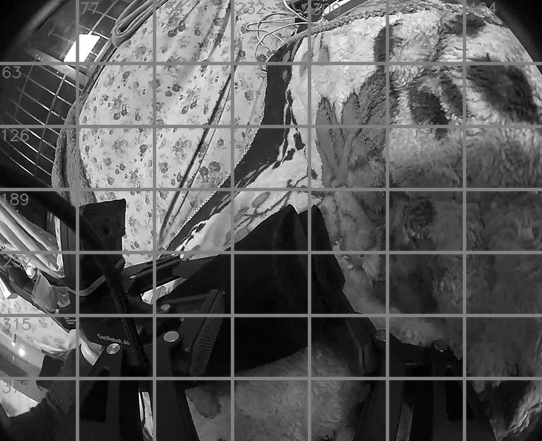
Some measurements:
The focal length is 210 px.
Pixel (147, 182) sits 46.3 cm from the camera.
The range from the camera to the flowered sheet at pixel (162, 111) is 42.6 cm.
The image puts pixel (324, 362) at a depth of 9.6 cm.
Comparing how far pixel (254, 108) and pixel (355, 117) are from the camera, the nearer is pixel (355, 117).
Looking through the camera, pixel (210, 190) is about 45.2 cm away.
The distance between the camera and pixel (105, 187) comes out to 49.2 cm.
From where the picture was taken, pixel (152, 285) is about 18.5 cm away.
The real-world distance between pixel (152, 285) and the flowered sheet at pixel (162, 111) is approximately 44.4 cm.
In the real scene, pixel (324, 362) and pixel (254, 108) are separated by 41.1 cm, point to point.
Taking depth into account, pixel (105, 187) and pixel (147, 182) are 19.6 cm apart.
